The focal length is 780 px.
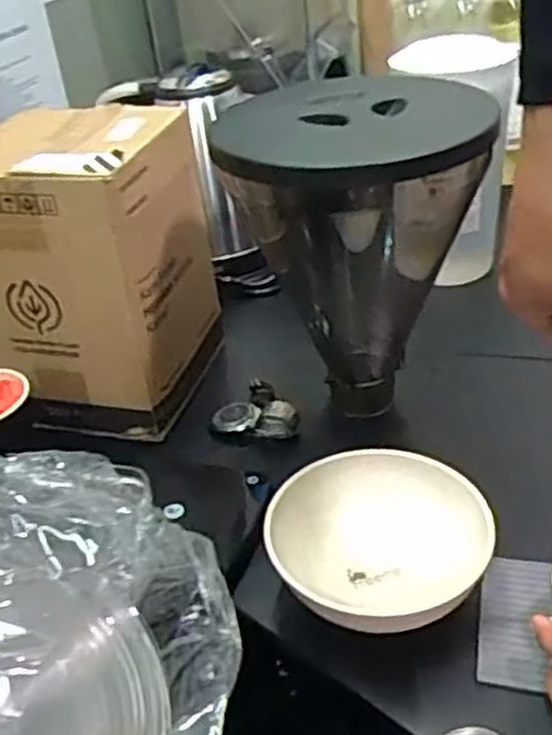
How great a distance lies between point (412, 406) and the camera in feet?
2.34

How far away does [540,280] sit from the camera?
339 mm

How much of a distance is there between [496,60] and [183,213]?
1.139 ft

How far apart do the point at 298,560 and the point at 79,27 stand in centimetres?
72.2

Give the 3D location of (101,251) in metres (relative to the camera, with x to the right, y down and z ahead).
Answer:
(-0.131, -0.088, 0.583)

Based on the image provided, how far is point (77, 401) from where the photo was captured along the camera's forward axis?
685 millimetres

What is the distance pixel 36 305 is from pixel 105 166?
13.4 cm

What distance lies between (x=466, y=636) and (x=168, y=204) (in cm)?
40.1

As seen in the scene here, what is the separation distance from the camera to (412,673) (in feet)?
1.56

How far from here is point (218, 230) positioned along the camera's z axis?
0.88m

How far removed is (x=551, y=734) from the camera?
1.441 ft

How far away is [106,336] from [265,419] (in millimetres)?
155

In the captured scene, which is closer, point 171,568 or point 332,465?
point 171,568

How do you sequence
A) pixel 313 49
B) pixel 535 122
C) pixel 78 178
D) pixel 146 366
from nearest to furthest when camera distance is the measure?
pixel 535 122 < pixel 78 178 < pixel 146 366 < pixel 313 49

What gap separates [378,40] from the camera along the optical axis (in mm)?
1088

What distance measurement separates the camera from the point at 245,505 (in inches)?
23.40

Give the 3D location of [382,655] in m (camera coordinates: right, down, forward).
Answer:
(0.065, 0.178, 0.484)

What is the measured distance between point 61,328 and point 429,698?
0.39 metres

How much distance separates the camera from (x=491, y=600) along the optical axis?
0.51m

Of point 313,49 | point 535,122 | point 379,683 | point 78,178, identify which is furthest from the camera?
point 313,49

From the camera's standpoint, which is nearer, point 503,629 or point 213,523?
point 503,629

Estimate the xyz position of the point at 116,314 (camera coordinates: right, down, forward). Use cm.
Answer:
(-12.7, -4.2, 61.8)

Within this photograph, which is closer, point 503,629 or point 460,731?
point 460,731
